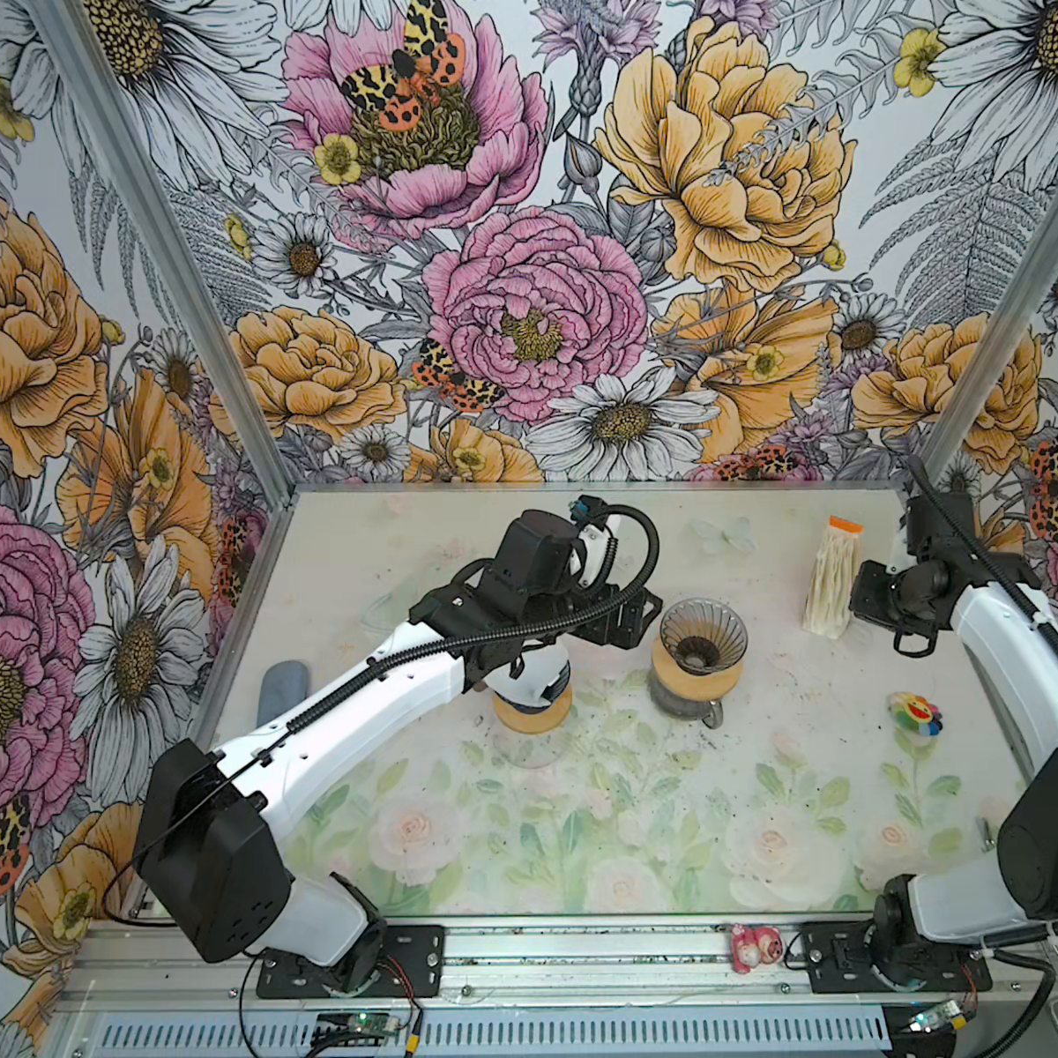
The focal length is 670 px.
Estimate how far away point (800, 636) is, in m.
1.039
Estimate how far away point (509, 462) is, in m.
1.248
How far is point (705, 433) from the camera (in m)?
1.196
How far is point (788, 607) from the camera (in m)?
1.150
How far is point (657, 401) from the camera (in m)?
1.135
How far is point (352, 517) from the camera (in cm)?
120.1
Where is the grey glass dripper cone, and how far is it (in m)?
(709, 637), 0.897 m
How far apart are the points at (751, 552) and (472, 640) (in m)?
0.728
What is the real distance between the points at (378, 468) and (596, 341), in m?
0.481
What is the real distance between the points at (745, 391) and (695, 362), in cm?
11.4
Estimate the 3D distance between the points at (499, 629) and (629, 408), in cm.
68.3
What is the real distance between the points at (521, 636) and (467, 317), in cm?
66.4
